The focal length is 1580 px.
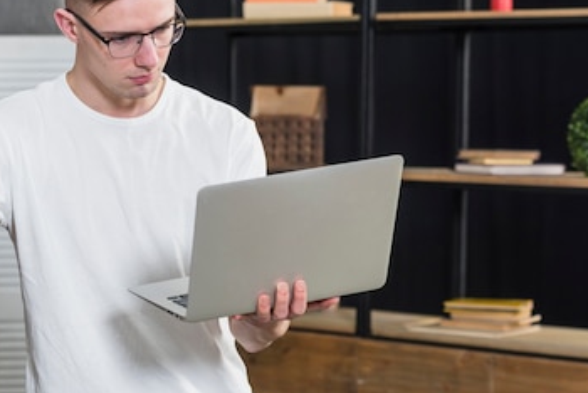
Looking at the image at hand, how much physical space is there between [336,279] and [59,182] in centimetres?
47

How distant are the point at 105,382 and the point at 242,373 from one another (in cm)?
25

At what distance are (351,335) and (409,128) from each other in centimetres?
189

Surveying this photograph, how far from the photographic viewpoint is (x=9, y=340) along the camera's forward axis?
15.0 ft

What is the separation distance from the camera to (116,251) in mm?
2532

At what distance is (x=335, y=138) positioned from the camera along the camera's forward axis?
6.20 m

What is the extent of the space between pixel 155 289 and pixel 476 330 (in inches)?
80.0

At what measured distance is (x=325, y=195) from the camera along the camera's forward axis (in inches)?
94.9

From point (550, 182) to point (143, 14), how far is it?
1912mm

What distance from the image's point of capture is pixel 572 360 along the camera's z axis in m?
4.08

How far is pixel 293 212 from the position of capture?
238 cm

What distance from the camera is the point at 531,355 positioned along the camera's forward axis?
417 centimetres

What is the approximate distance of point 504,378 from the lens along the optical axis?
417cm

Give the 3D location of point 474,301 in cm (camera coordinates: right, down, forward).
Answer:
(50, 29, 439)

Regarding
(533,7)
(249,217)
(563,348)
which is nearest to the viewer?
(249,217)

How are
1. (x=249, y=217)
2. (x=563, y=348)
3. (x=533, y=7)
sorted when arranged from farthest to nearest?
(x=533, y=7)
(x=563, y=348)
(x=249, y=217)

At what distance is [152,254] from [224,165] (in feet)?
0.63

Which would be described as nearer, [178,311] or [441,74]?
[178,311]

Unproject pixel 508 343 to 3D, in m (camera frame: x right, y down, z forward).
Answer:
(0.57, 0.39, 4.21)

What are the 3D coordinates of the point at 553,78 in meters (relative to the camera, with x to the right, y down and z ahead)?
(0.96, -0.44, 5.91)

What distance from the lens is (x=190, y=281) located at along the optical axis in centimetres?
228

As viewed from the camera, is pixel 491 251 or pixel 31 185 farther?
pixel 491 251

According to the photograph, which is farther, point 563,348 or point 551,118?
point 551,118
